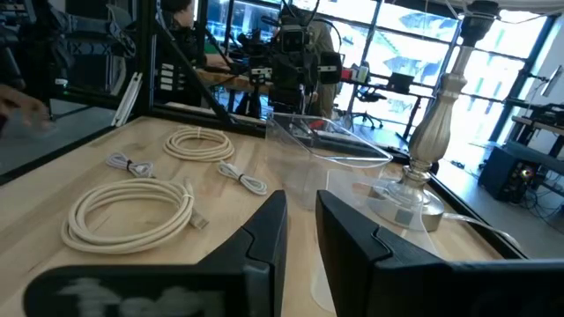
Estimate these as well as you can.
(1) Please report the distance between the lens and the point at x=201, y=191. Use m.
Solution: 0.45 meters
(2) Please report the distance between the lens and the point at x=401, y=202. Use m.
Solution: 0.48 meters
(3) Please report the distance between the lens and the point at x=542, y=241. Use m.
Solution: 2.35 meters
(4) Please report the distance between the lens and the point at x=492, y=121. Use m.
Solution: 4.25 meters
(5) Please report the distance between the lens and the point at x=530, y=129. Use m.
Solution: 3.34 meters
(6) Please report the distance between the lens and the point at x=162, y=260. Use m.
Solution: 0.31 meters
